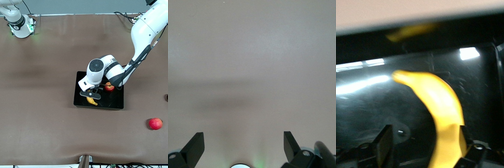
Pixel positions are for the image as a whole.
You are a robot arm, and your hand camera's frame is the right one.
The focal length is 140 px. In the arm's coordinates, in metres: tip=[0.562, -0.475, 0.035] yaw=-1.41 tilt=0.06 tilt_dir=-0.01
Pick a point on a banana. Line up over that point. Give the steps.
Banana: at (440, 105)
Spot straight below the gripper: (426, 125)
Error right in the image ≈ 0.019 m
Error up in the image ≈ 0.034 m
Image right, in the arm's axes = (cos(yaw), sin(yaw)) = (cos(-1.41), sin(-1.41)) = (0.160, -0.987)
Image up, in the arm's axes = (-sin(yaw), cos(yaw)) = (0.987, 0.160)
Move = error right × image right + error up × image up = 0.019 × (0.160, -0.987) + 0.034 × (0.987, 0.160) = (0.037, -0.013) m
Target = tip + move = (0.562, -0.475) + (0.037, -0.013) = (0.599, -0.488) m
Distance to move = √(0.037² + (-0.013)²) = 0.039 m
Lined up before the move (within 0.02 m)? 0.039 ≥ 0.02, so no
